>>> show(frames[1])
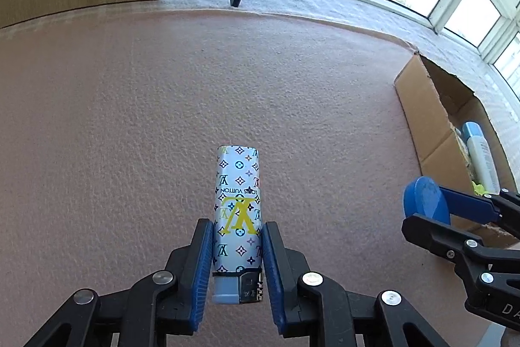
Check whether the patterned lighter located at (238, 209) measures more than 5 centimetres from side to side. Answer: no
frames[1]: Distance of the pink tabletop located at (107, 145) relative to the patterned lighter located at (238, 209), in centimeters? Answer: 12.5 centimetres
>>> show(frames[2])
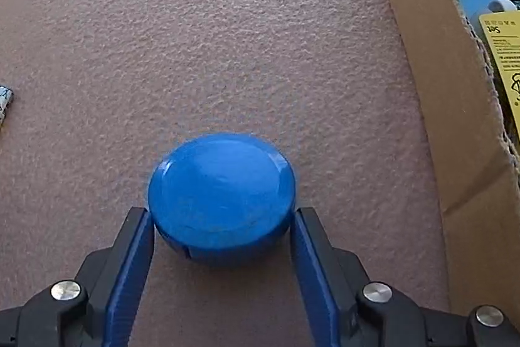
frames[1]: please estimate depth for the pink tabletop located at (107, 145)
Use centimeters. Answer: 18.7 centimetres
